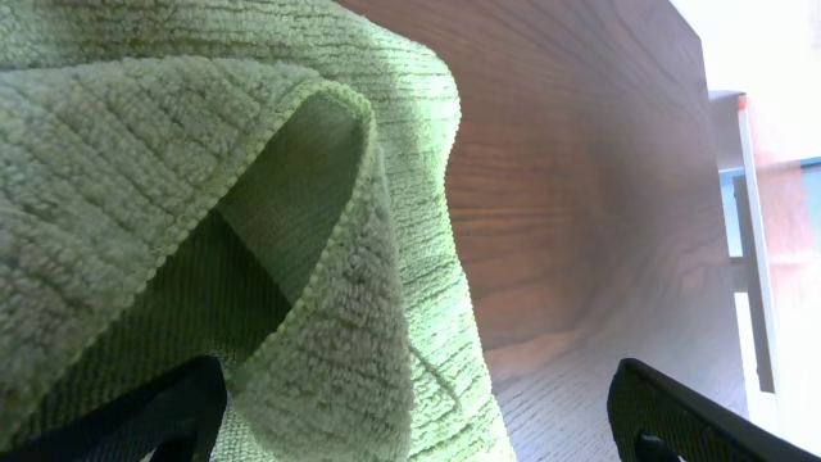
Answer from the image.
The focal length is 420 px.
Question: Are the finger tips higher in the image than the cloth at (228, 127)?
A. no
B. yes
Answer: A

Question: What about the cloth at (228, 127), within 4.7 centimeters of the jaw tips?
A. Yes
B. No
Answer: B

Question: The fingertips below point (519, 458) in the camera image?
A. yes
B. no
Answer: B

